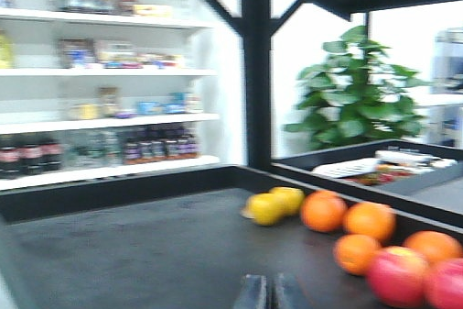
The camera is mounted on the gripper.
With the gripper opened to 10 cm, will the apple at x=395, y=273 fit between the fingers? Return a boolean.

True

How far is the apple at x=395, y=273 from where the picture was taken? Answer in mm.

685 mm

